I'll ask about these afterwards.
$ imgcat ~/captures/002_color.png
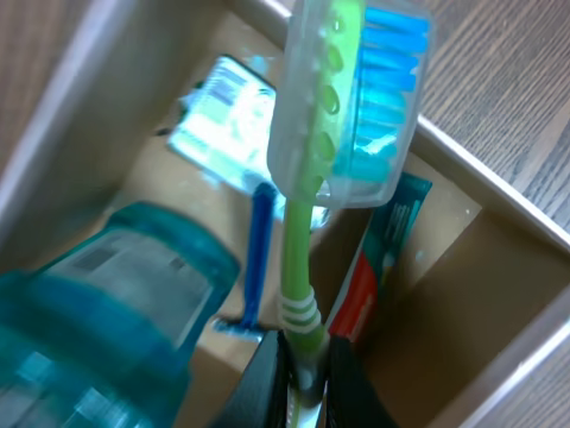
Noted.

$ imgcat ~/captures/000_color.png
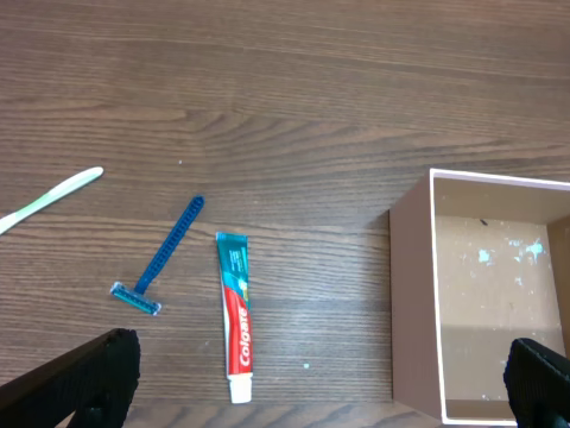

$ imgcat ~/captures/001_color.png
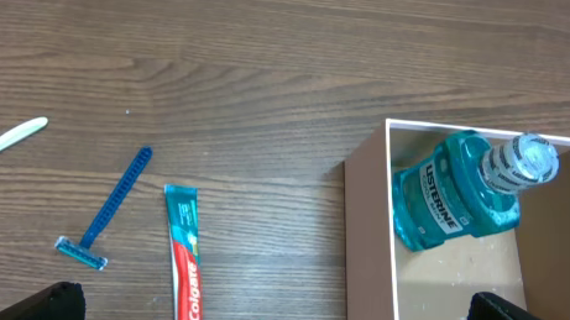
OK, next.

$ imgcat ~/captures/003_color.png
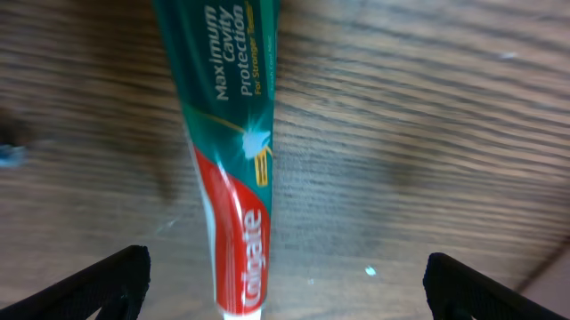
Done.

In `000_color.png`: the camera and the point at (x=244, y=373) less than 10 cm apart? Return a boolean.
false

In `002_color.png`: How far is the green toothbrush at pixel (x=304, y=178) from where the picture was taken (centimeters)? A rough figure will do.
8

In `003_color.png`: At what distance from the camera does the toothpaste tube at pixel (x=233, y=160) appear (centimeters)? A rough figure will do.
8

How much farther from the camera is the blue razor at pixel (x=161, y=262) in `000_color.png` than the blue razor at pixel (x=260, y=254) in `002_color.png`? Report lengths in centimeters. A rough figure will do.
14

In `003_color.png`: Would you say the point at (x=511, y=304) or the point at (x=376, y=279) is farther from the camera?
point at (x=376, y=279)

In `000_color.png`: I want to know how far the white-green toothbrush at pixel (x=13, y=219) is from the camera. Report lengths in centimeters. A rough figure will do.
37

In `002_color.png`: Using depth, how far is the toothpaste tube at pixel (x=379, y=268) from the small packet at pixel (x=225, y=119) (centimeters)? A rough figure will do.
12

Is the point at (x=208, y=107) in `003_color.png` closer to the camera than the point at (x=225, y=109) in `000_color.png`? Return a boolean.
true

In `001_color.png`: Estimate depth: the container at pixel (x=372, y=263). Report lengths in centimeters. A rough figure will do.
31

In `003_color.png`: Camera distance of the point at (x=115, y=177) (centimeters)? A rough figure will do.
10

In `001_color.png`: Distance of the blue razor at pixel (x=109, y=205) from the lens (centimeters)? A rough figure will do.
35

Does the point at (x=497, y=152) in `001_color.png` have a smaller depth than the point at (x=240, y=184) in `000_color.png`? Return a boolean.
true

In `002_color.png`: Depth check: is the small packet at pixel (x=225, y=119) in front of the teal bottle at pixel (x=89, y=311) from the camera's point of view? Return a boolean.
false

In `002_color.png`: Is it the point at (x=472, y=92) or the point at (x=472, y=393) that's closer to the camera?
point at (x=472, y=393)

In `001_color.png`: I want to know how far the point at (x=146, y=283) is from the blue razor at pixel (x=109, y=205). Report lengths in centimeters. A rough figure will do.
8

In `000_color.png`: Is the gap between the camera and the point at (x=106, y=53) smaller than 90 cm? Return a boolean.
true

